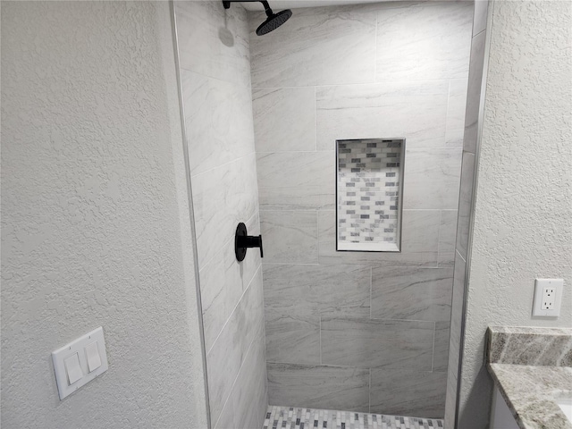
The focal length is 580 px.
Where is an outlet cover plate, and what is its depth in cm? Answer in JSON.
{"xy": [539, 297], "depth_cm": 167.4}
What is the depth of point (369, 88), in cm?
240.2
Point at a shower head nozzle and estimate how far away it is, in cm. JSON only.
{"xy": [273, 21], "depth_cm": 204.1}
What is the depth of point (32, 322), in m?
1.241
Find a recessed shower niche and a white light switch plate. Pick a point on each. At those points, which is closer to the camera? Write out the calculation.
Recessed shower niche: pixel (369, 194), depth ≈ 258.8 cm
White light switch plate: pixel (82, 359), depth ≈ 133.3 cm
Compare the depths: 133.3 < 258.8
Closer: white light switch plate
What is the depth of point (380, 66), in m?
2.375
